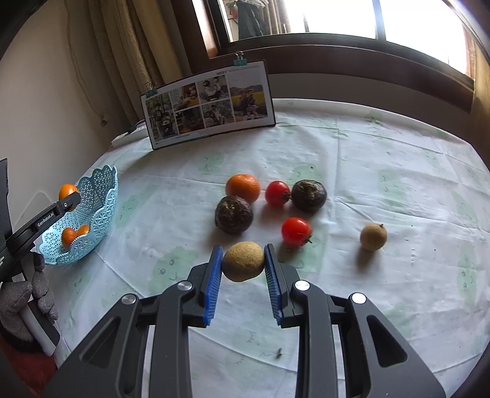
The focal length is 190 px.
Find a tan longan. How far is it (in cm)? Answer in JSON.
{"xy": [243, 261], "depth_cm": 10.6}
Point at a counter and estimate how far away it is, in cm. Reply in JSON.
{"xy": [383, 306], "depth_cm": 10.6}
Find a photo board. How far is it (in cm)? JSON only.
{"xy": [208, 106], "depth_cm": 35.2}
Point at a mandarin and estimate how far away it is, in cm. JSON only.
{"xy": [243, 187], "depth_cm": 20.1}
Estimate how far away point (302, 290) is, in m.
0.072
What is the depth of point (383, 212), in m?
0.168
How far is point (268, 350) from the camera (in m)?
0.110
